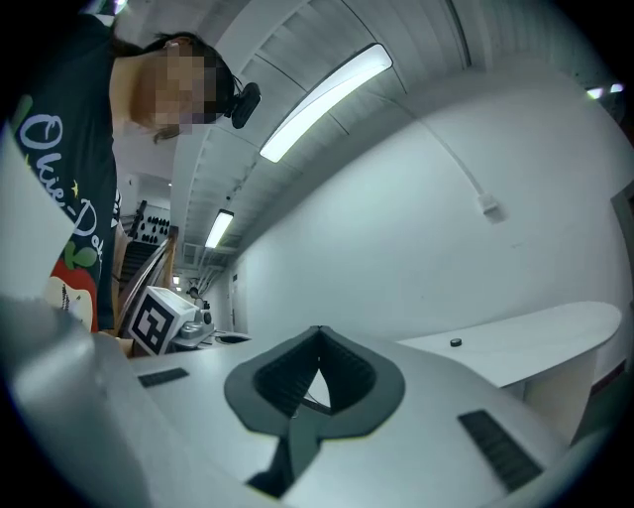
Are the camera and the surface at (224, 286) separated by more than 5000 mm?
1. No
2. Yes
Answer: 1
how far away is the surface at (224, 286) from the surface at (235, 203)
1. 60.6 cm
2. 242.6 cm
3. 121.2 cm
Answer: 2
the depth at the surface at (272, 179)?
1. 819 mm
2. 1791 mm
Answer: 2
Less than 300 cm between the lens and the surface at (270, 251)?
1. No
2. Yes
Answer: 2
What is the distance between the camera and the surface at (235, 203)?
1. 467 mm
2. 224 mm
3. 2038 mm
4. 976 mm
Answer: 3
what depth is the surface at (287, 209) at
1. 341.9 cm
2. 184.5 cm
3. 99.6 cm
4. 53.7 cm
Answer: 2
